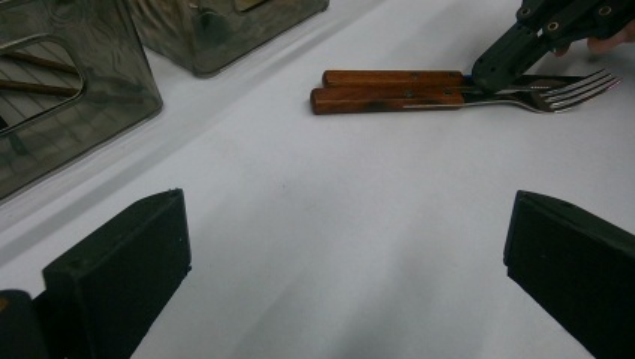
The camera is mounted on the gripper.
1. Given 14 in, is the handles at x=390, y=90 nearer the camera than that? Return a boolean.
True
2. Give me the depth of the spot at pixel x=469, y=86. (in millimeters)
Around 217 mm
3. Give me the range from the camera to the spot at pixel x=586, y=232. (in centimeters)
Around 6.5 cm
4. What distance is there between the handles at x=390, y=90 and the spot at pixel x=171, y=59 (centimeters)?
Around 15.1 cm
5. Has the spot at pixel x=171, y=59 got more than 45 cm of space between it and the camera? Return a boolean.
False
